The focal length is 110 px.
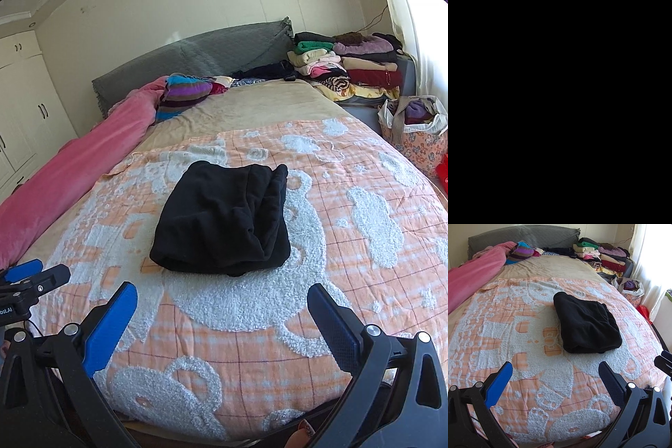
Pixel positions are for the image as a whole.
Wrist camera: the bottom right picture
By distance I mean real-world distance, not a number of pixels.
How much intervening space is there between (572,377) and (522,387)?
12.2 cm

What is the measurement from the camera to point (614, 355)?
306mm

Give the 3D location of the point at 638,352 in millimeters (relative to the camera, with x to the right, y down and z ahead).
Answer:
(318, 66, 337)

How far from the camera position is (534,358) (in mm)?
268

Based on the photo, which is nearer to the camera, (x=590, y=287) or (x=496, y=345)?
(x=496, y=345)

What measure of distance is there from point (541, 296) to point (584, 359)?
1.109 feet

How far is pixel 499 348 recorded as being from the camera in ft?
0.88

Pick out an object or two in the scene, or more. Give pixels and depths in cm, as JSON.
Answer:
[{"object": "orange-and-white checked terry blanket", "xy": [520, 344], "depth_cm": 28.9}, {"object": "folded black fleece garment", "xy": [587, 327], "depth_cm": 27.6}]

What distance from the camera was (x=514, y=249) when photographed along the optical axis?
2.440ft

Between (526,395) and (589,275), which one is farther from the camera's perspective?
(589,275)

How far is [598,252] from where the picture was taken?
1253mm

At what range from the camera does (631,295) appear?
1202mm

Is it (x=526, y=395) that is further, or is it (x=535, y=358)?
(x=535, y=358)

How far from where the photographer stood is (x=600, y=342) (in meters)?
0.28

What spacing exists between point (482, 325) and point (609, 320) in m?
0.45

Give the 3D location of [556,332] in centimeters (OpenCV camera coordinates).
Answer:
(-1.2, -1.3, 34.1)

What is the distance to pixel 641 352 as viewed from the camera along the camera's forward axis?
339 mm

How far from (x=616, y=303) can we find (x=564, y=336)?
0.47m
